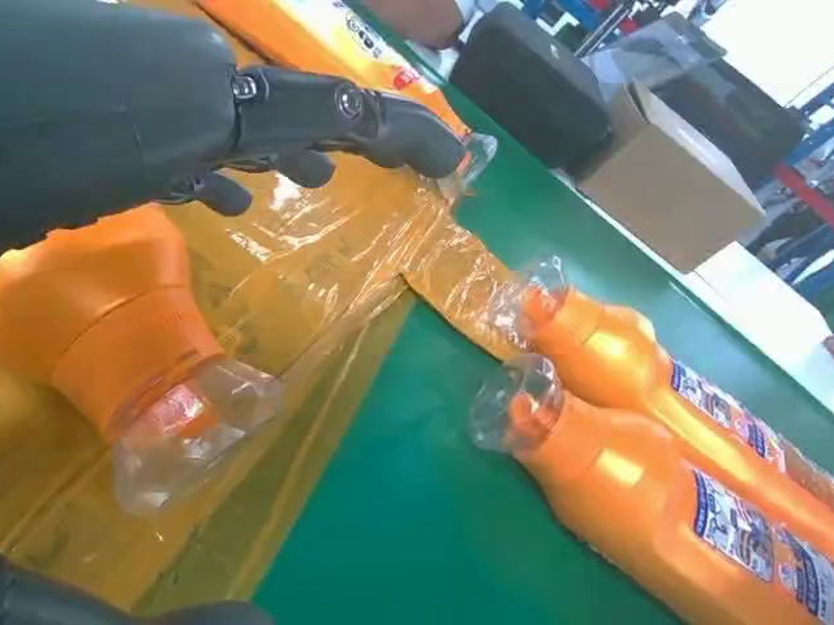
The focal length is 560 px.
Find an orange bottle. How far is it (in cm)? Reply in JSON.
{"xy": [596, 337], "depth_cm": 36.1}
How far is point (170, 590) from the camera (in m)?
0.20
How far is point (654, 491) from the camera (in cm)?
28.6
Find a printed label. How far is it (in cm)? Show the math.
Pixel: (696, 389)
Endpoints: (672, 370), (783, 455)
Size in the image = √((783 − 672)² + (455 − 370)²) = 140 px
True size ≈ 9.4 cm
Depth = focal length × true size ÷ size in the image = 560 × 9.4 ÷ 140 = 37.6 cm
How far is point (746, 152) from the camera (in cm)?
141.5
